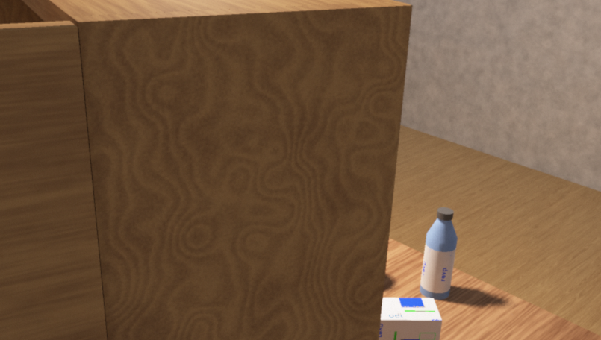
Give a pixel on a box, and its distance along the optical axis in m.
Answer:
(409, 325), 1.048 m

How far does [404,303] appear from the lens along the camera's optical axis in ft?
3.563

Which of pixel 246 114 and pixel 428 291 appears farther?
pixel 428 291

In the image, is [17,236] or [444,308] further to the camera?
[444,308]

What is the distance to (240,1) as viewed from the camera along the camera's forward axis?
426 mm

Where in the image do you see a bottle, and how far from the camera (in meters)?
[439, 256], 1.214 meters

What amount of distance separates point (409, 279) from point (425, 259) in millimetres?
92

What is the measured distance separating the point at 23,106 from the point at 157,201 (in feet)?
0.317

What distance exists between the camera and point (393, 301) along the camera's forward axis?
1.091m

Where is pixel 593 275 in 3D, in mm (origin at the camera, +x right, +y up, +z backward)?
(1179, -425, -2620)

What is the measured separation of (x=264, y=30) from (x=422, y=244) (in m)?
2.517

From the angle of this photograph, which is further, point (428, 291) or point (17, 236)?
point (428, 291)

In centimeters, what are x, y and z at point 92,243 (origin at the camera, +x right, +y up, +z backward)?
(-11.9, -4.2, -37.6)

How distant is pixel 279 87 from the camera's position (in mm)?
406

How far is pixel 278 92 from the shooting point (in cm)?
40.7

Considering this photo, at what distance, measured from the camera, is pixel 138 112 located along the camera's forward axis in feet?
1.203

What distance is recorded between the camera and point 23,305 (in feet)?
1.207

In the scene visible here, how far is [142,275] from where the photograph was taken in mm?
406
